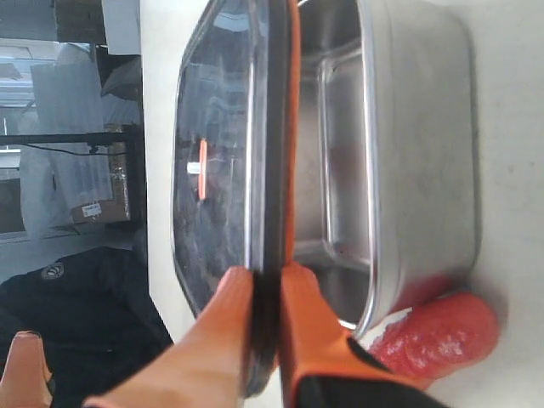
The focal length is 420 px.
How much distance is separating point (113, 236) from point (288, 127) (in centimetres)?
247.9

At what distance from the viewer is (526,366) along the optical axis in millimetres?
153

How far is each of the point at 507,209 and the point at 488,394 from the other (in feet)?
0.246

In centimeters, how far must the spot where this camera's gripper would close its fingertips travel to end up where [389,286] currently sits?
5.2

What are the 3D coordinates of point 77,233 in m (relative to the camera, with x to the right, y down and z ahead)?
(-1.080, 0.261, 2.367)

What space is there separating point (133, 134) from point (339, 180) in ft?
6.884

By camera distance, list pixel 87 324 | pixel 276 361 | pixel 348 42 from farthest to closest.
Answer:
pixel 87 324 > pixel 348 42 > pixel 276 361

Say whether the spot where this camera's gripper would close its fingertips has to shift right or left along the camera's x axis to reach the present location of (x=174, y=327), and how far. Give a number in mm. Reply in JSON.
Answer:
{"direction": "left", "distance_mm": 166}

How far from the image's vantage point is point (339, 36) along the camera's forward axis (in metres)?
0.220

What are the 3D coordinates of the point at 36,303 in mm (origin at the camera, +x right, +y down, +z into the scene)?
(-598, 299, 1080)

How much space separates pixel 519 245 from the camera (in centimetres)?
15.4

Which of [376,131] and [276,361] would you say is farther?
[376,131]

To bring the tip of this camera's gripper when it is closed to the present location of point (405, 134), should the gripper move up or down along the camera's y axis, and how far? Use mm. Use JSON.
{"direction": "up", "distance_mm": 50}

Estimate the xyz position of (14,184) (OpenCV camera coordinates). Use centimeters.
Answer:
(-133.2, -1.0, 219.9)

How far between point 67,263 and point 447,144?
1.196 metres

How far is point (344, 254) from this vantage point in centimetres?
24.4

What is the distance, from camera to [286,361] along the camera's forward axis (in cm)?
7.2

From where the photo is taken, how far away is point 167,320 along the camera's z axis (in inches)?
31.19

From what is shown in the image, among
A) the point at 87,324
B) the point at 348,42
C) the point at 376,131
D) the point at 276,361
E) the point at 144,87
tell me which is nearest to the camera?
the point at 276,361

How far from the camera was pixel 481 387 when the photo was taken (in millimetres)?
171

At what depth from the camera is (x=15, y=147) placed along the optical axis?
2080 mm

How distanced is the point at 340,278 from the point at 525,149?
0.111 metres

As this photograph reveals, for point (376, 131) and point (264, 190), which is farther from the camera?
point (376, 131)

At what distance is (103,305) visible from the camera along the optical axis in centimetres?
110.6

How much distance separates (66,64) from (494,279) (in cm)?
260.9

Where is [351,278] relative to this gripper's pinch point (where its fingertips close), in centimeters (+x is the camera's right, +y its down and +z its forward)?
(4.3, 1.6, 10.1)

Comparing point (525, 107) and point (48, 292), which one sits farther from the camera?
point (48, 292)
